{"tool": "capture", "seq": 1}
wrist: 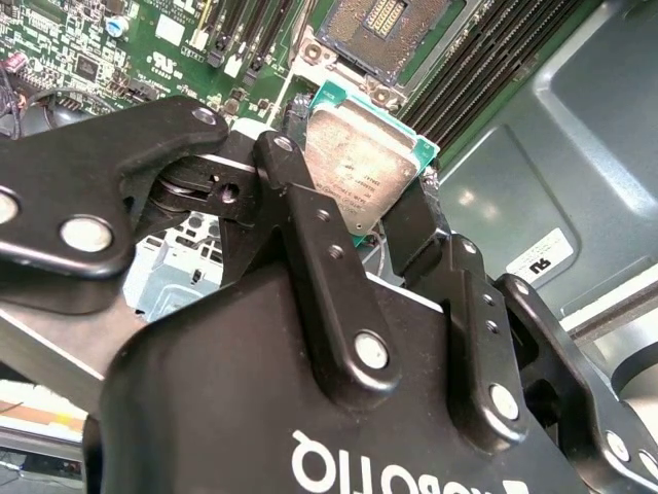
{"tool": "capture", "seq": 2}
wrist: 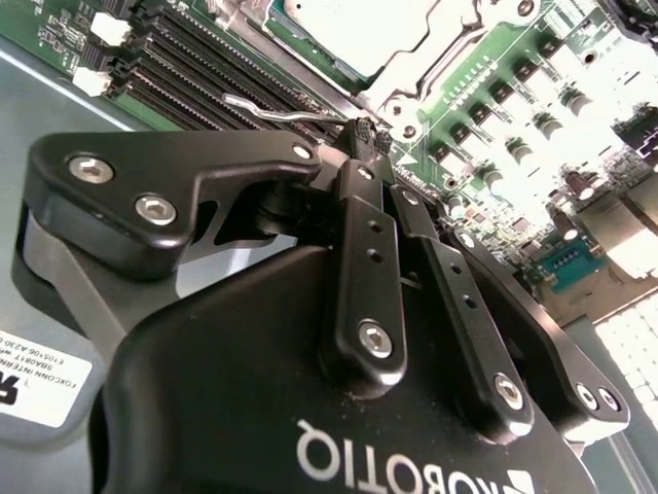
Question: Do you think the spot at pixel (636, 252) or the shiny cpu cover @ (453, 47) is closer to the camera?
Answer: the shiny cpu cover @ (453, 47)

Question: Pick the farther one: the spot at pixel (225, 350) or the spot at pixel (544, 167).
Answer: the spot at pixel (544, 167)

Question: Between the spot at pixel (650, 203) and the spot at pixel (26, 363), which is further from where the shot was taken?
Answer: the spot at pixel (650, 203)

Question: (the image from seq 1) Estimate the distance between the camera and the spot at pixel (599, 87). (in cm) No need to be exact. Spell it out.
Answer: nineteen centimetres

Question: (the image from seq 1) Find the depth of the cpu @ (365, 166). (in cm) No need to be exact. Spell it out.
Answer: fifteen centimetres

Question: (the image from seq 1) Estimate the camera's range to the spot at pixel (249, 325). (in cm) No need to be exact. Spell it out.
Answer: seven centimetres

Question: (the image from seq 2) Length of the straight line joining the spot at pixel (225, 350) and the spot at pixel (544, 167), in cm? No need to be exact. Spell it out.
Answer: sixteen centimetres

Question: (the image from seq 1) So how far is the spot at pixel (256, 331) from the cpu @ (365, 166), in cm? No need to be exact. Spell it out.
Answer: nine centimetres

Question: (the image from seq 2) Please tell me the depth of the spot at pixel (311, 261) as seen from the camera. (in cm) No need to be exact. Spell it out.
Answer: nine centimetres

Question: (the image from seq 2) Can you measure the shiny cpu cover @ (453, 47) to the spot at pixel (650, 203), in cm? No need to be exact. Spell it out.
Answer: eleven centimetres

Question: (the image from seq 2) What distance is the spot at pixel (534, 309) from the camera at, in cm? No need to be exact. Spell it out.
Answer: eleven centimetres

